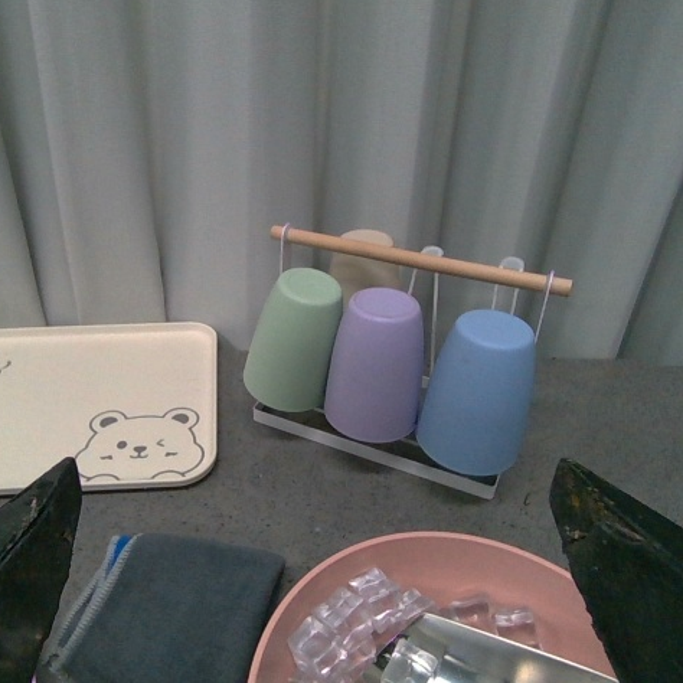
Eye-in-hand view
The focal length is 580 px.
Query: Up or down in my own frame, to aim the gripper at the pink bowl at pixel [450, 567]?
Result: down
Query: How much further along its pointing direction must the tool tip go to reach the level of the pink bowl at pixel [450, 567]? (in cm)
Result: 13.9
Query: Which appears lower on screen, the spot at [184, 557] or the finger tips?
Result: the spot at [184, 557]
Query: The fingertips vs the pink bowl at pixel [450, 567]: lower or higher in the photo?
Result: higher
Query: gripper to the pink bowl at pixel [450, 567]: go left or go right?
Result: right
